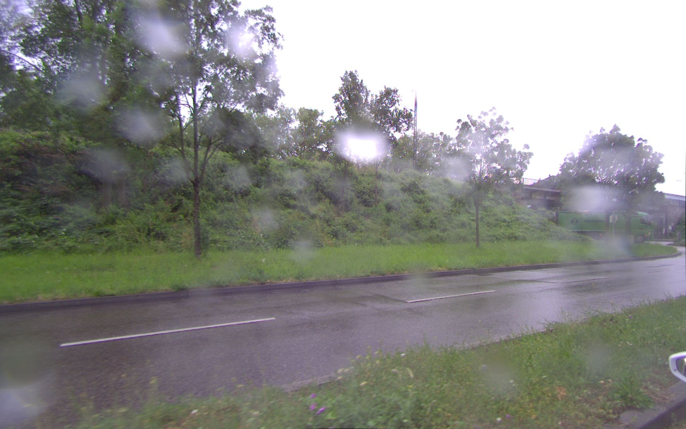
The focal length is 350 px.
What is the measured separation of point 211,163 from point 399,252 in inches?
502

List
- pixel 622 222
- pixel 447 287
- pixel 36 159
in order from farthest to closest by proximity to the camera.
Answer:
pixel 622 222, pixel 36 159, pixel 447 287

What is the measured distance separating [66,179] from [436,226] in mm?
20940

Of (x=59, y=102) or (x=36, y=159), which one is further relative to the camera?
(x=36, y=159)

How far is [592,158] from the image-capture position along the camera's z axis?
26384mm

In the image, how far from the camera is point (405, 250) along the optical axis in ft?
53.1

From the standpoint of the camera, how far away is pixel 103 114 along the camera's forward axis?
1120 centimetres

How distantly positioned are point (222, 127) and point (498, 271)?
11.4 metres

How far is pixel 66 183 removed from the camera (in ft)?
54.7

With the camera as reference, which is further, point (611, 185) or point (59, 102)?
point (611, 185)

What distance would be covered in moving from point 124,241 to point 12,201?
5581 millimetres

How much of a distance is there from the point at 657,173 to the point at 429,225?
1660cm

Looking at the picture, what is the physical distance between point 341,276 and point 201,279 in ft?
12.9

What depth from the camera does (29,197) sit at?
585 inches

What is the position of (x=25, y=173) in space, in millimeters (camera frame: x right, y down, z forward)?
(-14519, -1908, 15953)

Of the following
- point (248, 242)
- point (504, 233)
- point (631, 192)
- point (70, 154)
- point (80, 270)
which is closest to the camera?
point (80, 270)

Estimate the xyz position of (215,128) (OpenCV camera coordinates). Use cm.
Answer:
(-376, -244, 1015)

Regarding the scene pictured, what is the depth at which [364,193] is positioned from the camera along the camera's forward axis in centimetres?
2555

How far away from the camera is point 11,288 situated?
7279 millimetres

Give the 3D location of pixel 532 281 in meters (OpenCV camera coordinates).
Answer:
(5.44, 1.82, 10.25)

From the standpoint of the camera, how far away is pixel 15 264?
968 cm

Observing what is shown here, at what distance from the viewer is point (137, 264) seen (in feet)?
35.2

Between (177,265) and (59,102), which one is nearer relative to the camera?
(59,102)
